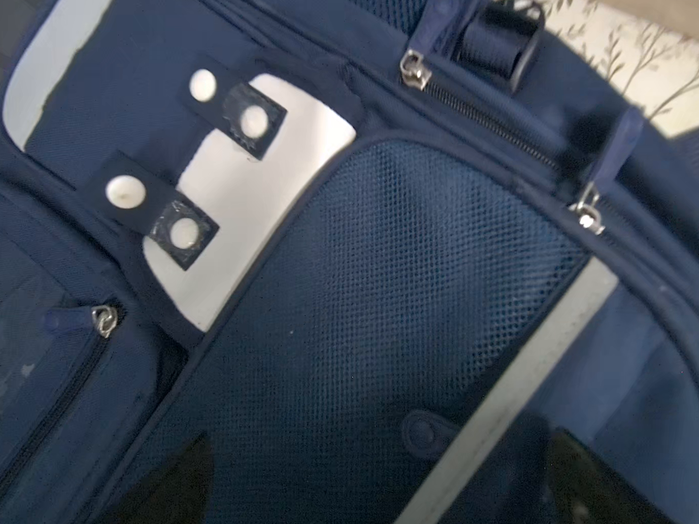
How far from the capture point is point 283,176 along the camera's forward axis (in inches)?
5.91

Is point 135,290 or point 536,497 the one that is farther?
point 135,290

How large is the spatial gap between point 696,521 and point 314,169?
0.159 meters

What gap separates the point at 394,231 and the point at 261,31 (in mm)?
117

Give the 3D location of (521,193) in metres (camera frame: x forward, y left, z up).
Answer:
(0.108, -0.057, 0.021)

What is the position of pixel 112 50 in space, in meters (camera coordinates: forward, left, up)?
(0.194, 0.127, 0.107)

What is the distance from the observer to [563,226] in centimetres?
10.3

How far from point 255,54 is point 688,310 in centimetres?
19.2

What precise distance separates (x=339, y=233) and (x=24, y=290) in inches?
6.90

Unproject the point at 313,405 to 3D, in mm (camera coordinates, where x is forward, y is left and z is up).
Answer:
(126, 12, -48)

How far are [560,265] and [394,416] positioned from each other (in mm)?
71

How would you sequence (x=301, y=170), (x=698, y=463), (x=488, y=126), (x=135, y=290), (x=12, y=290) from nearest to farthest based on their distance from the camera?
(x=698, y=463), (x=488, y=126), (x=301, y=170), (x=135, y=290), (x=12, y=290)

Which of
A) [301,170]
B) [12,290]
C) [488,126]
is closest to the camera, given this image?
[488,126]

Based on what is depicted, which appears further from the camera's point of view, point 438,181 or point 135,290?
point 135,290

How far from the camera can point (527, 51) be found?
12.4 cm

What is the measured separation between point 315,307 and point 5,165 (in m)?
0.212

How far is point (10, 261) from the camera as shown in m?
0.198

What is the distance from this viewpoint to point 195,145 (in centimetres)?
17.0

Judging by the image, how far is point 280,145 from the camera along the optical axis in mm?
153

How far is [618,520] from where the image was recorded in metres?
0.063

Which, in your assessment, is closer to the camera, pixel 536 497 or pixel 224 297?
pixel 536 497

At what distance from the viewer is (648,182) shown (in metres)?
0.108

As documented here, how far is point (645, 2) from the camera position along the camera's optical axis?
0.527 ft
